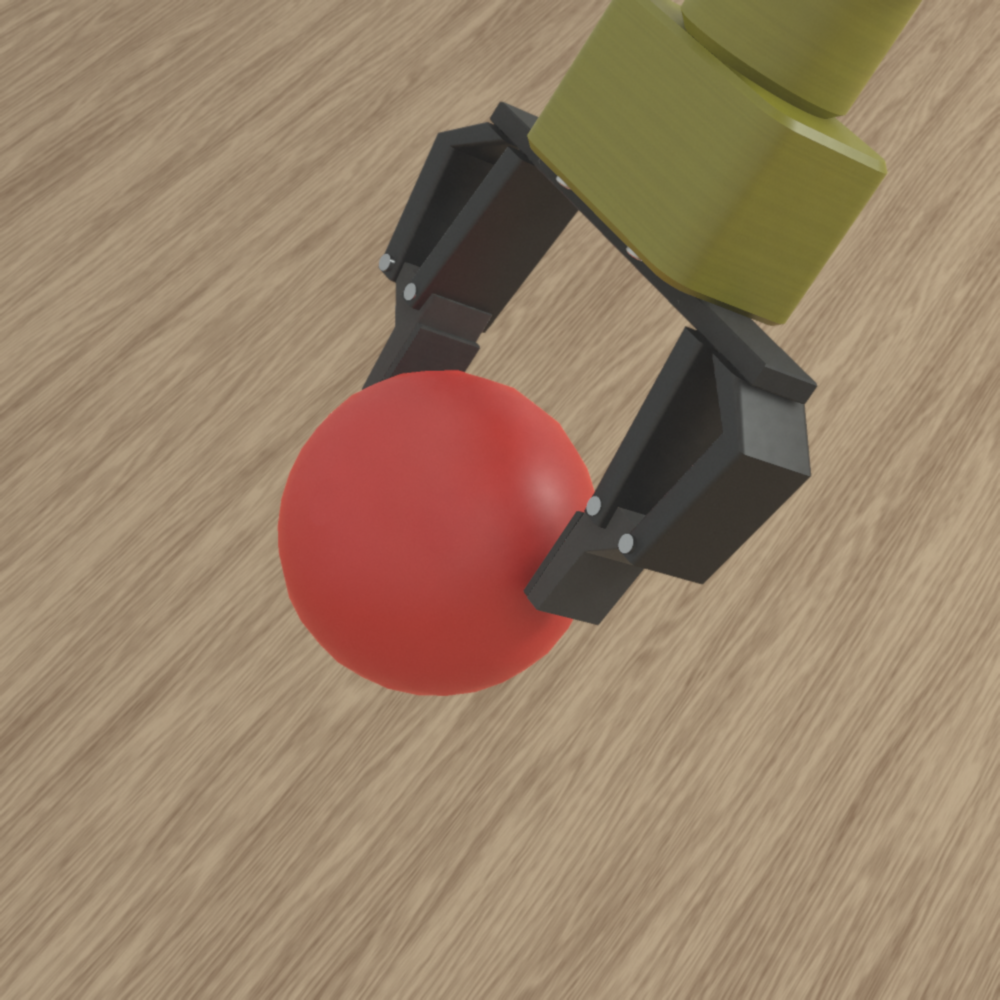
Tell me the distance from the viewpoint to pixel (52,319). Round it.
5 feet

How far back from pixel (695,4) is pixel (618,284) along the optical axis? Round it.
3 feet

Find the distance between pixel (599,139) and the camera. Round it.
2 feet

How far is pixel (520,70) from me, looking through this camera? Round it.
5 feet

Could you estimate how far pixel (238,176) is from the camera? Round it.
5 feet

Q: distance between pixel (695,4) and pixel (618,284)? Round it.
3 feet

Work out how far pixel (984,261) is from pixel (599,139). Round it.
3 feet

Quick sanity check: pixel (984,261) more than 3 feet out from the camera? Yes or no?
Yes

